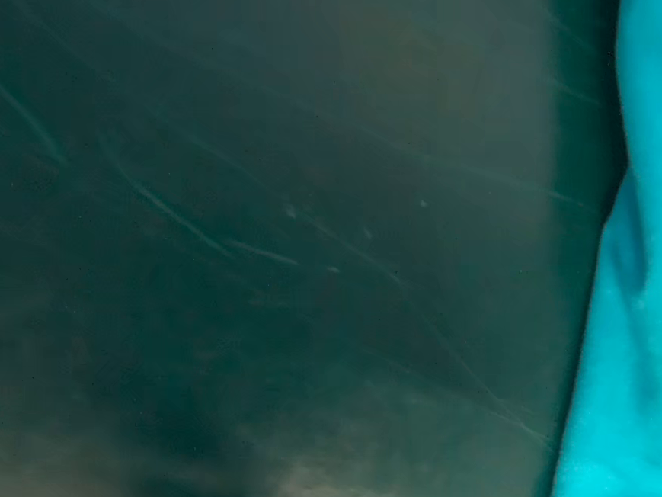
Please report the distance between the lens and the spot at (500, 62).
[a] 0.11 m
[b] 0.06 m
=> [a]
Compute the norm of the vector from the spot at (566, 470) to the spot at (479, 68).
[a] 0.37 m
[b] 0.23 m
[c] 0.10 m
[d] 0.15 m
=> [c]
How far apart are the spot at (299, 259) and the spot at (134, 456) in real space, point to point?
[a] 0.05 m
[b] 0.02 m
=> [a]
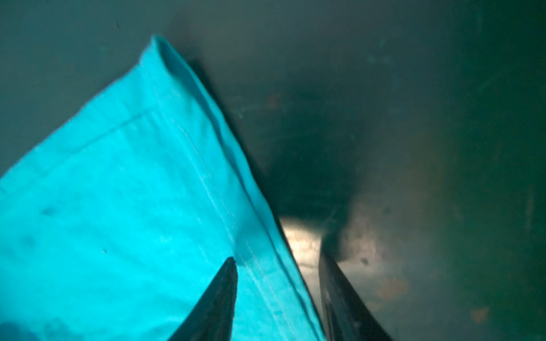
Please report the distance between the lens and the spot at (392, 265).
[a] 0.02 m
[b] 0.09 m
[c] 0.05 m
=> [b]
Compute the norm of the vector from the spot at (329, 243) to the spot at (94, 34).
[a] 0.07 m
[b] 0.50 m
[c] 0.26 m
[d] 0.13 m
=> [d]
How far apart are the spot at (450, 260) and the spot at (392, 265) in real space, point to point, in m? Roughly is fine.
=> 0.02 m
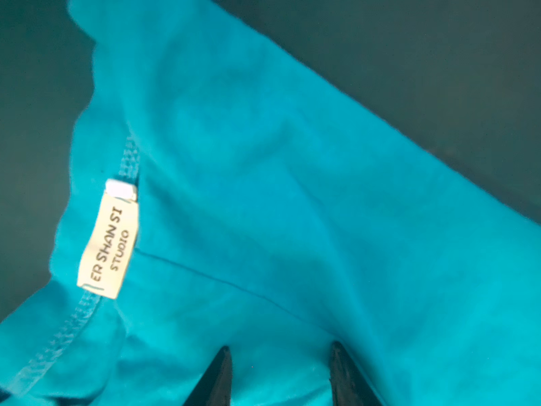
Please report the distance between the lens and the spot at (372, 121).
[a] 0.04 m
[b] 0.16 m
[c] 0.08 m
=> [c]
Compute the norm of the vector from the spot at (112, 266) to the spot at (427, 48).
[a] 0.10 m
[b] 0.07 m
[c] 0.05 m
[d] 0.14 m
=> [d]
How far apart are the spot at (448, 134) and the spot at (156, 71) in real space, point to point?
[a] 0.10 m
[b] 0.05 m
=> [a]
